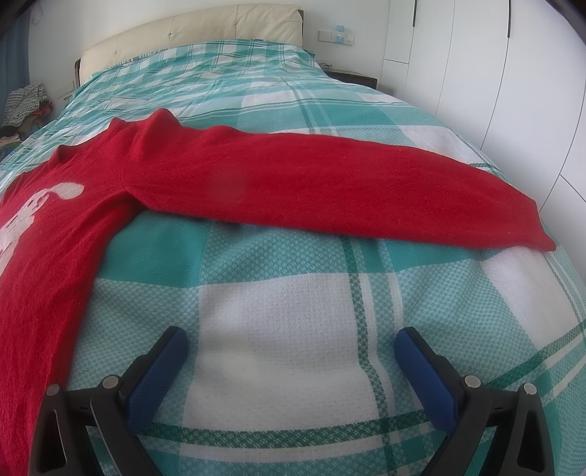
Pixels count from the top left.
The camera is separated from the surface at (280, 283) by 11 centimeters.
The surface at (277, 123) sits 25 centimeters from the camera.
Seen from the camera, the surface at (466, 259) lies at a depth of 12 centimeters.
